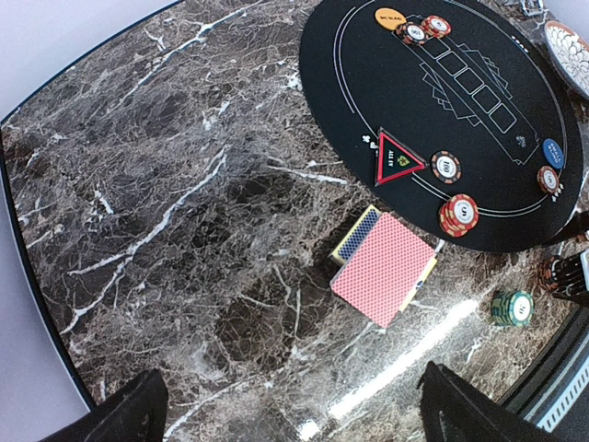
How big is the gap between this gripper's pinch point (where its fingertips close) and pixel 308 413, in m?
0.229

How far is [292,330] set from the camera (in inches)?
11.60

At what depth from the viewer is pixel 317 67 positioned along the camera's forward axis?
36.1 centimetres

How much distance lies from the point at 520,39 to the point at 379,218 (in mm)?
496

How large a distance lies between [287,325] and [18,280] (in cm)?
34.1

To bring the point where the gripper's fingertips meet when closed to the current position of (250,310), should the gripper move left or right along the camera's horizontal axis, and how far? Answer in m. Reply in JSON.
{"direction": "left", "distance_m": 0.037}

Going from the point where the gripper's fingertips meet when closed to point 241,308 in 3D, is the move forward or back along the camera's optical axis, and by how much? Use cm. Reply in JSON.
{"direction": "forward", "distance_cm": 20.6}

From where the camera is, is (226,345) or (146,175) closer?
(226,345)

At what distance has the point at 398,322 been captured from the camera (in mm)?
297

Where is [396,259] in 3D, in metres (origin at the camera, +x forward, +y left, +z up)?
(0.276, -0.101, -0.034)

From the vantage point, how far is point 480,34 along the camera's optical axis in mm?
395

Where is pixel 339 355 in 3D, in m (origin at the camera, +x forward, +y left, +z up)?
(0.289, -0.052, -0.131)

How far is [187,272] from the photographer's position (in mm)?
305

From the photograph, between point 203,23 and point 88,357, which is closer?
point 88,357

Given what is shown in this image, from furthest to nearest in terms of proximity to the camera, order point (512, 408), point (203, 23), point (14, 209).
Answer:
point (203, 23) > point (14, 209) > point (512, 408)

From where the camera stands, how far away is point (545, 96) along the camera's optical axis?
37.2 centimetres

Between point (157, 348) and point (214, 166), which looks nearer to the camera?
point (157, 348)

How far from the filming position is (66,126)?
1.116 ft

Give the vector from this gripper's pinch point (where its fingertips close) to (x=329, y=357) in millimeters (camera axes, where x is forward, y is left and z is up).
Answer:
(196, -40, -79)

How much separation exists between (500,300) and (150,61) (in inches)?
20.70

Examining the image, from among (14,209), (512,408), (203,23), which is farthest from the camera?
(203,23)

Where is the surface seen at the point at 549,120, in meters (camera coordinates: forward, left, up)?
(0.360, -0.418, 0.161)

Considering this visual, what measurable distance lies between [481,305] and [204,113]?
386mm

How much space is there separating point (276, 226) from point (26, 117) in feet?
1.362

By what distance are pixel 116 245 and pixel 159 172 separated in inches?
3.68

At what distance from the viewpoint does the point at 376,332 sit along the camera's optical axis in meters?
0.295

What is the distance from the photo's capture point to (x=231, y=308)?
0.978 feet
